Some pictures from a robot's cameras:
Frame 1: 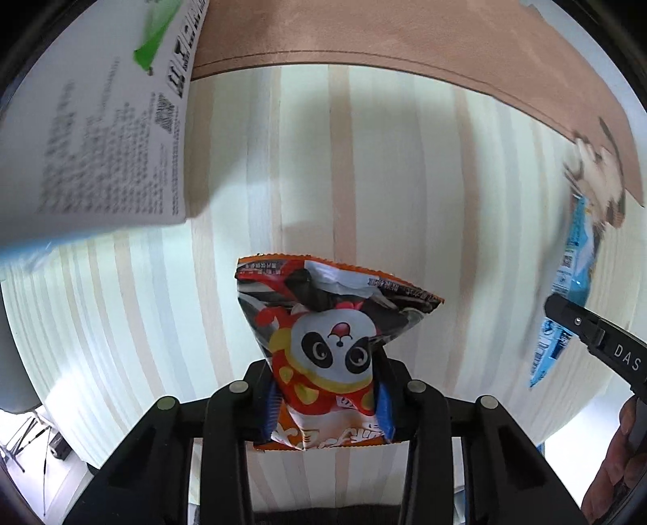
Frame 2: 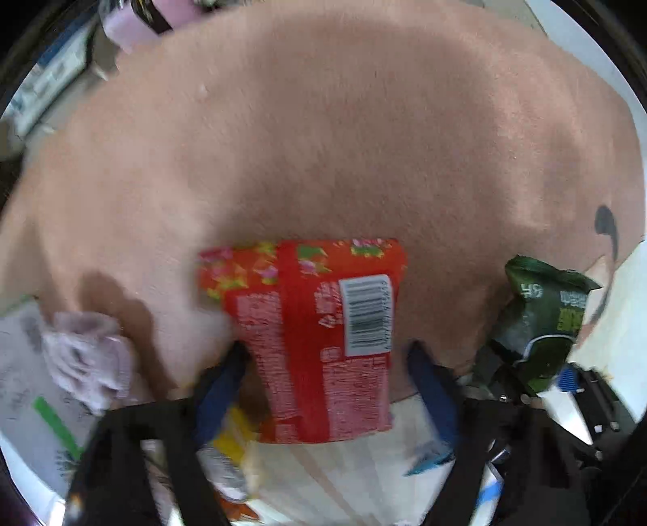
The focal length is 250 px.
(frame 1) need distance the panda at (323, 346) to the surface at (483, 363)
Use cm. 15.7 centimetres
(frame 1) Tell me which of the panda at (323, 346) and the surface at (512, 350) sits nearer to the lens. The panda at (323, 346)
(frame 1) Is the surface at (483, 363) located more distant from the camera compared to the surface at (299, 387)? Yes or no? Yes
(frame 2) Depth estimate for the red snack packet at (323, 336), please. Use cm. 8.9 centimetres
